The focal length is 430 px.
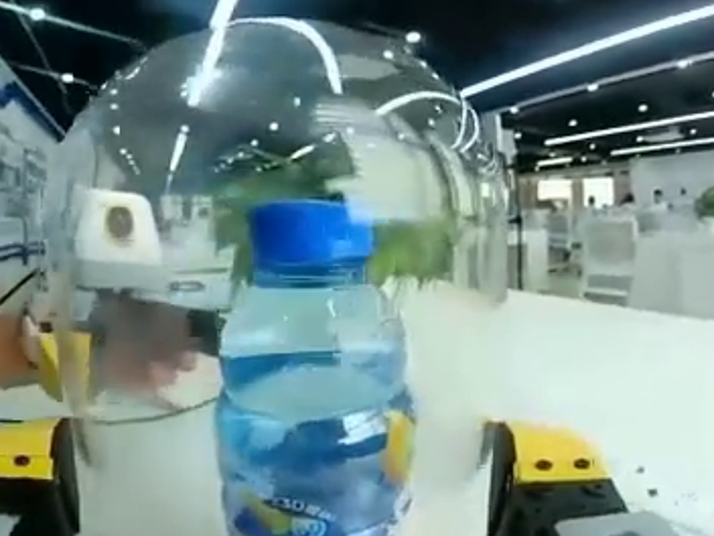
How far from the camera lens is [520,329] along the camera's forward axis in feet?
2.55

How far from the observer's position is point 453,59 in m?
3.83

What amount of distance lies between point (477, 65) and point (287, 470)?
4.50 m

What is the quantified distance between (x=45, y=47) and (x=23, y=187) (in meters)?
1.52

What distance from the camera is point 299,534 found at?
4.50 inches

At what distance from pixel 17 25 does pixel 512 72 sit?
4797 millimetres

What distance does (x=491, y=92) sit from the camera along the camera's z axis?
14.355ft

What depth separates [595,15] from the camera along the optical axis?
2.82 m

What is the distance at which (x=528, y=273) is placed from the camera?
393.8cm

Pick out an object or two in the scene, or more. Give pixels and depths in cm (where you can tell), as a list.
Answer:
- dome cover (207,137)
- bottle (313,431): 11.5 cm

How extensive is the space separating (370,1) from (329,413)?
3.56m

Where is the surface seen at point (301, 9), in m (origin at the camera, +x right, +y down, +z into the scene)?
(-0.396, -2.117, 3.052)

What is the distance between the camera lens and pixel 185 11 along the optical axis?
282.1 centimetres

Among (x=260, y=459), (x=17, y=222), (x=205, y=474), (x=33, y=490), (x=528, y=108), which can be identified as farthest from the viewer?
(x=528, y=108)

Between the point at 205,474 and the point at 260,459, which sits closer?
the point at 260,459

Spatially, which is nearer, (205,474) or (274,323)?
(274,323)

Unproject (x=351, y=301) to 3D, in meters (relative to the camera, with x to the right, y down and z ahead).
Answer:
(-0.001, 0.010, 0.126)

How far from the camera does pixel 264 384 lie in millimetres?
121
